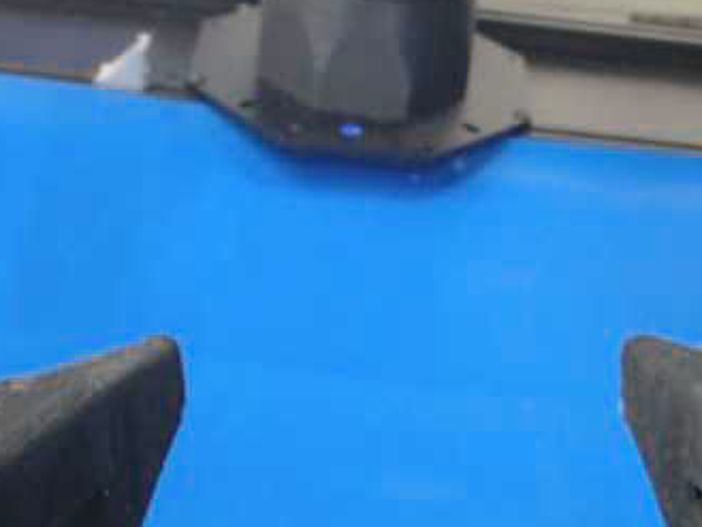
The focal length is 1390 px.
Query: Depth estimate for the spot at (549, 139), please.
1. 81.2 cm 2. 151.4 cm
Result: 1
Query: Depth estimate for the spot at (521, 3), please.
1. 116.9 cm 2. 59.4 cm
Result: 1
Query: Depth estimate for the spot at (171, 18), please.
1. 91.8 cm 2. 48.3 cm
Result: 1
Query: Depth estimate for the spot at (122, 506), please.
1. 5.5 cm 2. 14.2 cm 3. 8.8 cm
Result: 2
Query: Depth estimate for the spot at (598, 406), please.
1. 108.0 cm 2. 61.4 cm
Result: 2
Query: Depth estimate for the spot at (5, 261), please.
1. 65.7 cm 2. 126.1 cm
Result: 1
